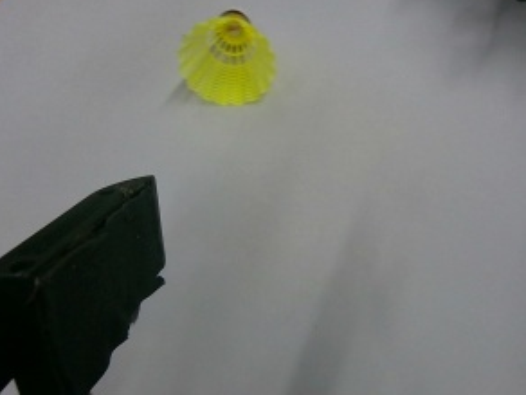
Prompt: What is the depth value of the shuttlecock?
Response: The depth is 0.270 m.

Prompt: Quick one: is the shuttlecock under 0.04 m wide? (Y/N)
Response: N.

